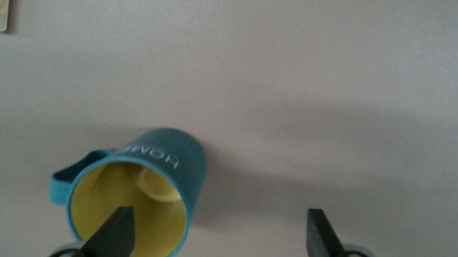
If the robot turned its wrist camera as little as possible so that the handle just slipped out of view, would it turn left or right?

right

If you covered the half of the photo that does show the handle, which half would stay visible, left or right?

right

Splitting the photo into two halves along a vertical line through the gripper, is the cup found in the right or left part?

left

